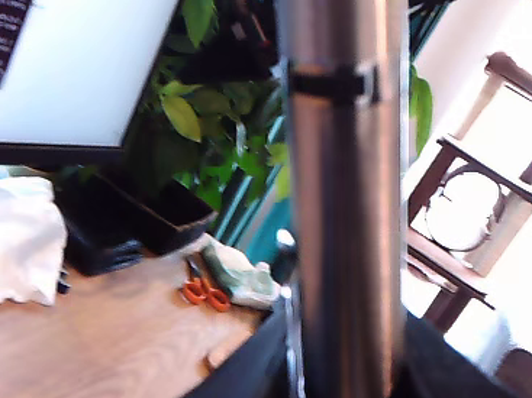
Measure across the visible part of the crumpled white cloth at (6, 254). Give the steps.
True span ≈ 10.9 cm
Endpoints: (5, 303), (8, 177)
Span in the image = √((8 − 5)² + (303 − 177)²) = 126 px
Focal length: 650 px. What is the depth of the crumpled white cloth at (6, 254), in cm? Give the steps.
Distance = focal length × true span / span in the image = 650 × 10.9 / 126 = 56.2 cm
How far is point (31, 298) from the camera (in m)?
0.55
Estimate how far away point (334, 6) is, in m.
0.08
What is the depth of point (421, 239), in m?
2.63
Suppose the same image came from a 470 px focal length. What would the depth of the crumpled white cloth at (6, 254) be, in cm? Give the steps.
Distance = focal length × true span / span in the image = 470 × 10.9 / 126 = 40.7 cm
